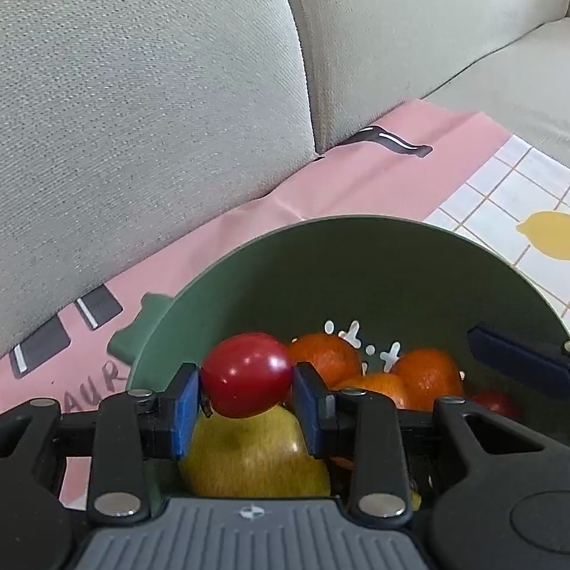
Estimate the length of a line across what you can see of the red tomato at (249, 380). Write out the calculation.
Real span ≈ 2.7 cm
Opposite edges: (228, 338), (265, 411)
Apparent span = sqrt((265 - 228)^2 + (411 - 338)^2) = 82 px
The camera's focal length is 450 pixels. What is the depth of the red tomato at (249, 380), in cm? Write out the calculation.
Distance from the camera = focal length * real span / apparent span = 450 * 2.7 / 82 = 14.8 cm
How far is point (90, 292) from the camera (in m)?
0.298
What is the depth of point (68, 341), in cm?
26.3
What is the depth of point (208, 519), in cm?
5.8
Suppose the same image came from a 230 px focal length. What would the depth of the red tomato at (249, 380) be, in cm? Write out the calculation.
Distance from the camera = focal length * real span / apparent span = 230 * 2.7 / 82 = 7.6 cm
